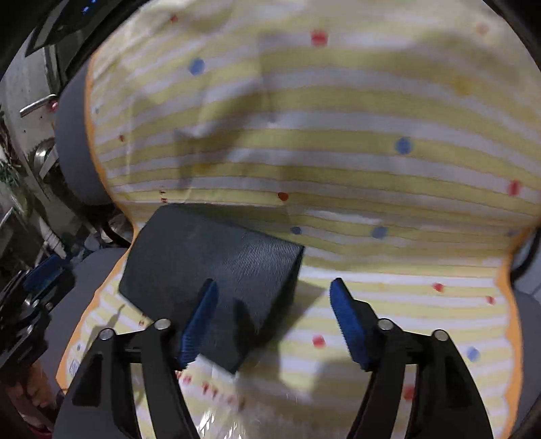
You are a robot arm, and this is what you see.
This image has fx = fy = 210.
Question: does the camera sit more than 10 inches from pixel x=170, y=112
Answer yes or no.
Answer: no

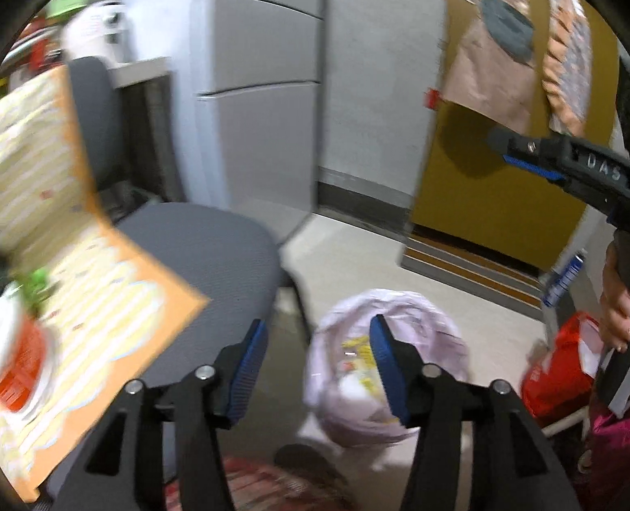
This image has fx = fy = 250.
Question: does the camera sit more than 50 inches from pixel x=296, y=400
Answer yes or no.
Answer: no

